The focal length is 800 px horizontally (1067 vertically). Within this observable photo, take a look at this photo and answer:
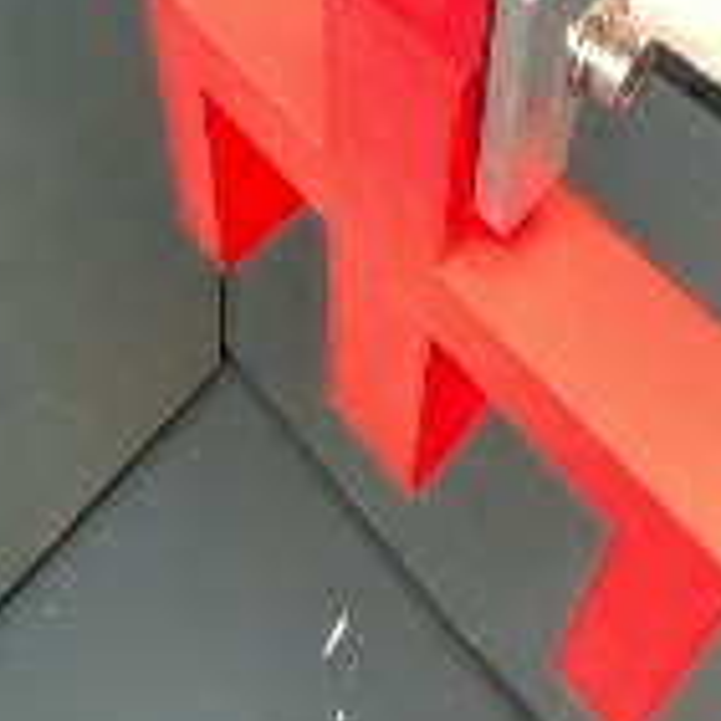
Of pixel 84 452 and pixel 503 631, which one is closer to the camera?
pixel 503 631

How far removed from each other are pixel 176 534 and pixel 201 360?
70 millimetres

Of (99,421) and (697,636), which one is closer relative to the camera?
(697,636)

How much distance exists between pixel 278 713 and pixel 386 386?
0.216 meters

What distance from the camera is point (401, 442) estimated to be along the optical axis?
0.632ft

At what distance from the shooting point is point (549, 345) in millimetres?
143

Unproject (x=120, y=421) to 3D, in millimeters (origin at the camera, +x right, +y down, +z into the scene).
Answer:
(-120, 22, 407)

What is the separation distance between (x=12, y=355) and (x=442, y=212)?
0.971 ft

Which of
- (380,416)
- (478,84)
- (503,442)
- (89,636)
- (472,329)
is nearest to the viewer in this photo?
(478,84)

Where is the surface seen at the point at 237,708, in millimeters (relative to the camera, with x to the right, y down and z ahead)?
(-54, 115, 367)

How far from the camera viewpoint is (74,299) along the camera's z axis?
0.392 metres

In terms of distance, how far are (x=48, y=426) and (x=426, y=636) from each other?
0.193m

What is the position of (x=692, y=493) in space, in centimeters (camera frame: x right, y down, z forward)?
(5.5, 1.6, 13.1)

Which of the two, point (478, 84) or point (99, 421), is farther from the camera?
point (99, 421)

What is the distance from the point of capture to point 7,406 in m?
0.378

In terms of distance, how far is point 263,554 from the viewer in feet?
1.305

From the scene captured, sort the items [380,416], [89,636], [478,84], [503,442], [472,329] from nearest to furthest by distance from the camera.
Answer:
[478,84], [472,329], [380,416], [503,442], [89,636]

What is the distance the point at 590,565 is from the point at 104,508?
234mm

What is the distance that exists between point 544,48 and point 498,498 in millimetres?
261

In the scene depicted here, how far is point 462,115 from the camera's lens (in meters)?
0.127

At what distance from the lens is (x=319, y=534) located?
0.401 m

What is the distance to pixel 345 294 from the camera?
179 mm

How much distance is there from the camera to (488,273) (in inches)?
5.88
